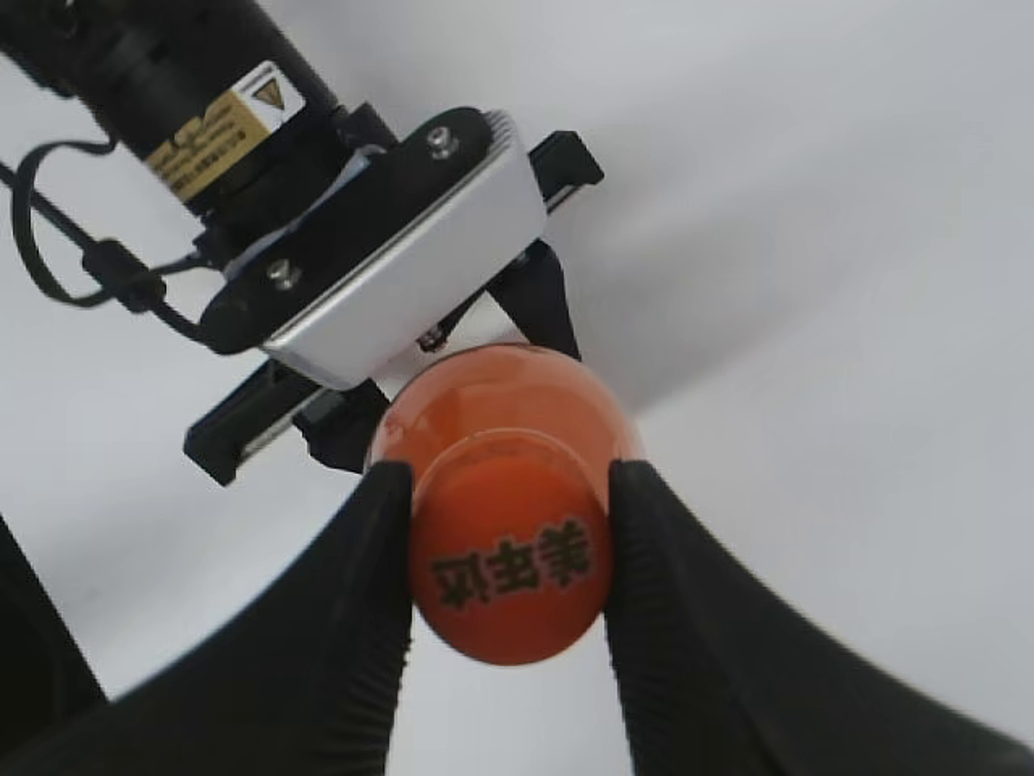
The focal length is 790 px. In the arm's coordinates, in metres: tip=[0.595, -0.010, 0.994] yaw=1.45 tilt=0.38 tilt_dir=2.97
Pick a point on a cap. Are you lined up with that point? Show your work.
Cap: at (509, 566)
Where the gripper would land: (512, 524)
Gap right in the image ≈ -0.002 m
Gap up in the image ≈ -0.001 m
Image right, in the arm's axes = (cos(yaw), sin(yaw)) = (cos(1.45), sin(1.45)) = (0.121, 0.993)
Image up, in the arm's axes = (-sin(yaw), cos(yaw)) = (-0.993, 0.121)
Move = gap right * image right + gap up * image up = -0.002 * (0.121, 0.993) + (-0.001) * (-0.993, 0.121) = (0.001, -0.002) m
Goal = tip + move = (0.595, -0.010) + (0.001, -0.002) = (0.596, -0.012) m
Distance to move = sqrt(0.001^2 + (-0.002)^2) = 0.002 m
Lined up (within 0.02 m)? 0.002 < 0.02, so yes
